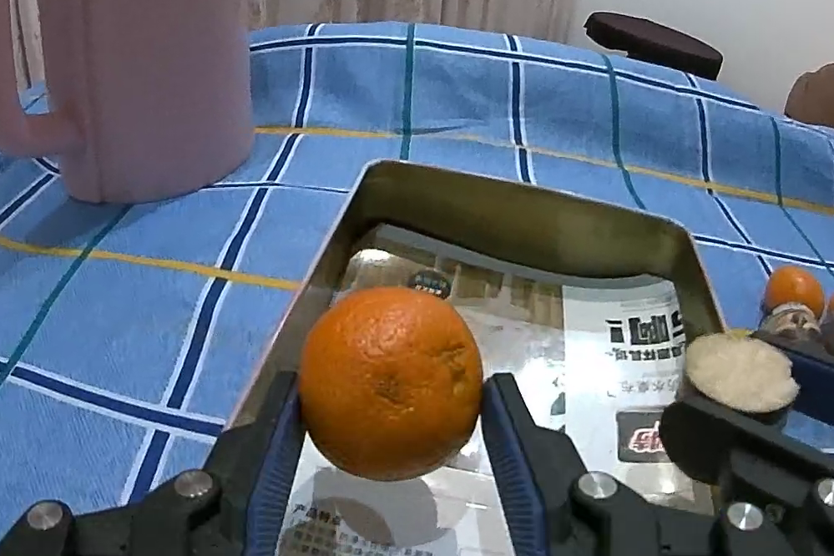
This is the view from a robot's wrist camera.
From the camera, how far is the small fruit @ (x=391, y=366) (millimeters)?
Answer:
Approximately 102 millimeters.
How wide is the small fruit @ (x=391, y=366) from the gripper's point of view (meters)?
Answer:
Approximately 0.040 meters.
